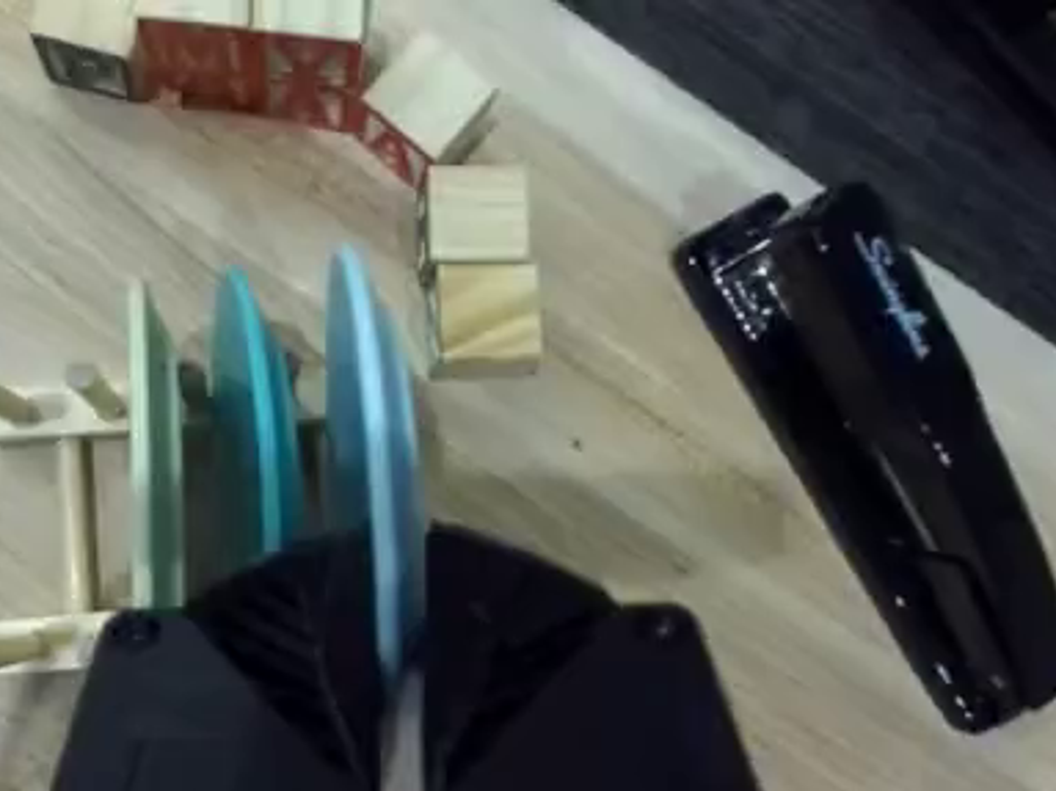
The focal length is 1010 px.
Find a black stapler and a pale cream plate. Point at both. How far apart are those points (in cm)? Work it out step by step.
Black stapler: pixel (878, 439), depth ≈ 29.9 cm
Pale cream plate: pixel (147, 414), depth ≈ 20.7 cm
Offset across the image ≈ 19.4 cm
Depth offset = 29.9 - 20.7 = 9.2 cm
Straight-line distance = sqrt(offset across the image^2 + depth offset^2) = sqrt(19.4^2 + 9.2^2) = 21.5 cm
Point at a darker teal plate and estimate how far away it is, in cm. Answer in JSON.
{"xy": [249, 401], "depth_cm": 21.6}
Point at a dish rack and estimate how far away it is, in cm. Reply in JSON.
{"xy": [78, 525], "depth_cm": 30.2}
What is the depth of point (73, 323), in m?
0.313
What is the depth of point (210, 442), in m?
0.275
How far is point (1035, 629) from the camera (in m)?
0.292
